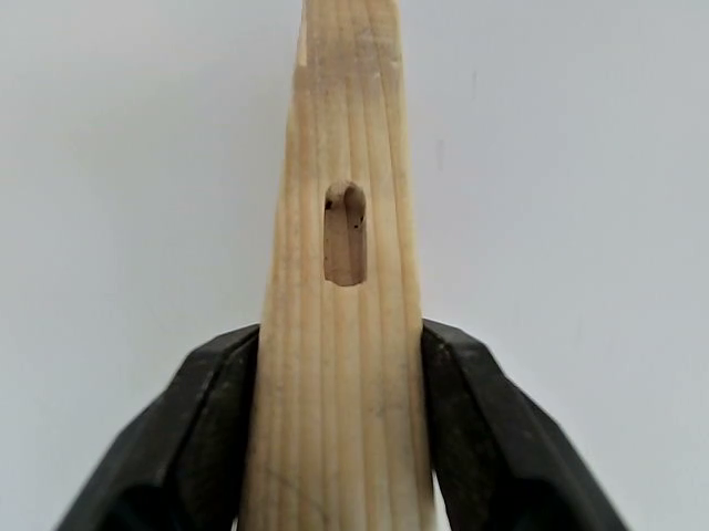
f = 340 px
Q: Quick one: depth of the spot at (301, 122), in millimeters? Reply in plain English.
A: From where the picture was taken, the spot at (301, 122) is about 102 millimeters away.
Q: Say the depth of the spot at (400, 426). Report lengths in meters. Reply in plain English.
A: The spot at (400, 426) sits 0.074 meters from the camera.
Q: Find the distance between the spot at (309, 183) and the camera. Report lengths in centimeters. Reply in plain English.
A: The spot at (309, 183) lies at roughly 9.6 centimeters from the camera.
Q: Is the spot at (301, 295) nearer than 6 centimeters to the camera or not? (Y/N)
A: N
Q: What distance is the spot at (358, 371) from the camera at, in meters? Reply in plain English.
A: Seen from the camera, the spot at (358, 371) lies at a depth of 0.078 meters.
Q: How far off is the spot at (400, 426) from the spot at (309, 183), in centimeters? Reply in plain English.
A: The straight-line distance between the spot at (309, 183) and the spot at (400, 426) is 6.9 centimeters.
